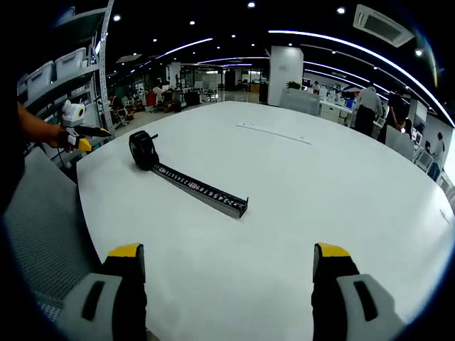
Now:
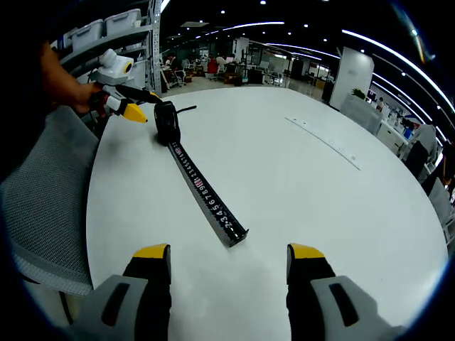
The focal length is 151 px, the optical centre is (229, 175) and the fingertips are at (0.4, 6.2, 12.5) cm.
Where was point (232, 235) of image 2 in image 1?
[238, 207]
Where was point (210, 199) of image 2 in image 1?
[208, 192]
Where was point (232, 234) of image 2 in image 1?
[238, 207]
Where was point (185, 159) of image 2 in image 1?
[172, 174]
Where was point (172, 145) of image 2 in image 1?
[154, 167]
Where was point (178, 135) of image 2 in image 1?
[157, 158]
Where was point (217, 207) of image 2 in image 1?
[216, 195]
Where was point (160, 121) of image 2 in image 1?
[139, 149]
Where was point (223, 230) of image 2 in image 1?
[231, 207]
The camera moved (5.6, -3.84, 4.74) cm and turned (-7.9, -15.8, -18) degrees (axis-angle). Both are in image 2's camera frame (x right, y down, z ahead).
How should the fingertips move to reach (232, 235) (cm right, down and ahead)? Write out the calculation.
Same point in image 1: (238, 207)
Lens distortion: small
Corrected for the turn = (238, 207) rotated by (7.9, 15.8, 18) degrees = (273, 195)
Parallax in x = 273 − 232 = 41 px
Pixels from centre = 273 − 229 = 44 px
Depth = (focal length × move right − pixels from centre × move ahead) ÷ parallax = (151 × 5.6 − 44 × 4.74) ÷ 41 = (845.6 − 208.56) ÷ 41 = 637.04 ÷ 41 = 15.5 cm
Right of the camera ≈ 0.3 cm
Down from the camera ≈ 6.5 cm
Offset = (right, down, depth) − fingertips = (0.3, 6.5, 15.5) − (0.4, 6.2, 12.5) = (-0.1, 0.3, 3.0) cm
Is that point where the fingertips would close? no
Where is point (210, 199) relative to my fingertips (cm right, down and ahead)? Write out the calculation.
Same point in image 1: (208, 192)
Lens distortion: small
Corrected for the turn = (208, 192) rotated by (7.9, 15.8, 18) degrees = (248, 171)
Parallax in x = 248 − 210 = 38 px
Pixels from centre = 248 − 229 = 19 px
Depth = (focal length × move right − pixels from centre × move ahead) ÷ parallax = (151 × 5.6 − 19 × 4.74) ÷ 38 = (845.6 − 90.06) ÷ 38 = 755.54 ÷ 38 = 19.9 cm
Right of the camera = (x − centre x) × depth ÷ focal length = (210 − 229) × 19.9 ÷ 151 = -2.5 cm
Down from the camera = (y − centre y) × depth ÷ focal length = (199 − 175) × 19.9 ÷ 151 = 3.2 cm
Offset = (right, down, depth) − fingertips = (-2.5, 3.2, 19.9) − (0.4, 6.2, 12.5) = (-2.9, -3.0, 7.4) cm
Is that point where the fingertips would close? no
